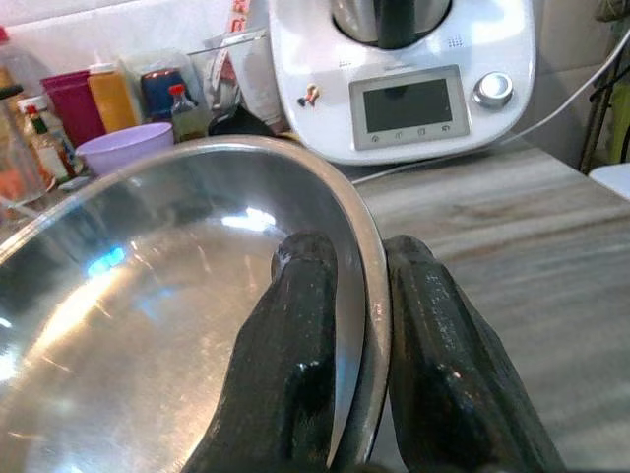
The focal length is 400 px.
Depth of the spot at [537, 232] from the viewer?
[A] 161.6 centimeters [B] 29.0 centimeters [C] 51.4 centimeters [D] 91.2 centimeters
[B]
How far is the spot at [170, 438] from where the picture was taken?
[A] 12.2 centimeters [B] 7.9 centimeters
[A]
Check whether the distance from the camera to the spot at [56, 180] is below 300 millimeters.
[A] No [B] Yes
[A]
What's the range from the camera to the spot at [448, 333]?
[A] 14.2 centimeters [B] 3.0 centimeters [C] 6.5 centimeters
[C]
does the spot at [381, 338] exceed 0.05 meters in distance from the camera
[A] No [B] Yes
[B]
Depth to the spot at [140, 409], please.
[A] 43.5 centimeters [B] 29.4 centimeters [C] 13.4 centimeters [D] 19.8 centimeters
[C]
